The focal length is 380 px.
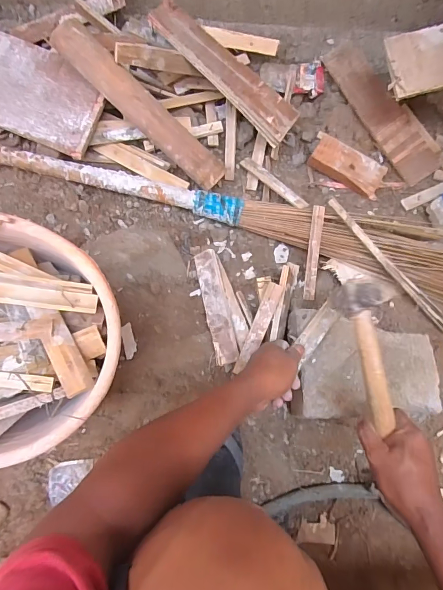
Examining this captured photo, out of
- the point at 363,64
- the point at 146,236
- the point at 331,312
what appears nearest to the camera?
the point at 331,312

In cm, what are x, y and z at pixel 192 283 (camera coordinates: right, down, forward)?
(-5.3, -2.2, 69.2)

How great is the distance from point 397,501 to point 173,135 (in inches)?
24.51

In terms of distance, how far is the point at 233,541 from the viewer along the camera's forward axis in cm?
21.4

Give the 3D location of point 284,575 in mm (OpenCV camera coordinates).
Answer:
(34, 150, 204)

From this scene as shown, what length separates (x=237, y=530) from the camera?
22.3 centimetres

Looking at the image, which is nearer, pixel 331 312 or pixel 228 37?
pixel 331 312

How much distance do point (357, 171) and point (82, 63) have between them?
1.698ft

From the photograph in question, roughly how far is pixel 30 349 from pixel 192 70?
0.56 meters

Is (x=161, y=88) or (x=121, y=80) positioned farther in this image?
(x=161, y=88)

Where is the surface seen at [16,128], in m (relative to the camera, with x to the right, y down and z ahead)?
(-0.377, -0.306, 0.698)

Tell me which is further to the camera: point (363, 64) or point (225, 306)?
point (363, 64)

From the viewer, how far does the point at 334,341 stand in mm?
578

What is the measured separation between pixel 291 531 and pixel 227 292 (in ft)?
1.38

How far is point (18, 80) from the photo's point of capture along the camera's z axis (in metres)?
0.70

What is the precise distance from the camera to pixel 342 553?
645mm

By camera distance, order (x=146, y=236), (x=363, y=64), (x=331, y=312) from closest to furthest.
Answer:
(x=331, y=312) < (x=146, y=236) < (x=363, y=64)

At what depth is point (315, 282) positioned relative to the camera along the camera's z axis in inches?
26.78

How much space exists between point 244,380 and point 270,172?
46.9 centimetres

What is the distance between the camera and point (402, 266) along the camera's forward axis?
694mm

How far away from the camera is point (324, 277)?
698 mm

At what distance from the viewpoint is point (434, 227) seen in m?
0.74

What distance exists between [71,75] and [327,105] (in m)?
0.50
